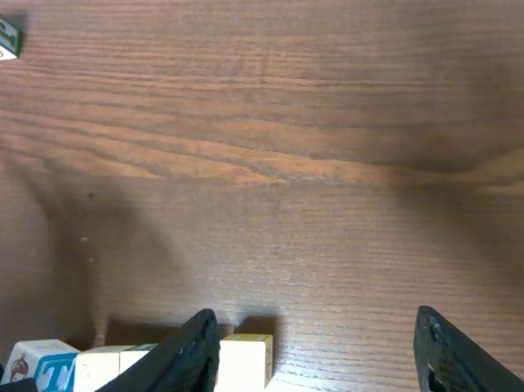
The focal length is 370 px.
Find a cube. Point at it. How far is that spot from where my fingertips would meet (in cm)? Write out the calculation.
Where the fingertips would meet: at (309, 340), depth: about 9.5 cm
Cube: at (42, 359), depth: about 23.6 cm
Ahead = object depth - fingertip depth = 23.6 - 9.5 = 14.1 cm
Right of the fingertips: about -17.2 cm
Down from the fingertips: about 6.5 cm
Total distance = sqrt(ahead^2 + right^2 + down^2) = sqrt(14.1^2 + (-17.2)^2 + 6.5^2) = 23.2 cm
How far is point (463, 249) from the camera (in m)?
0.27
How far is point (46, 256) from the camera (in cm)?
29.0
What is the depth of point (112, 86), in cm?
31.4
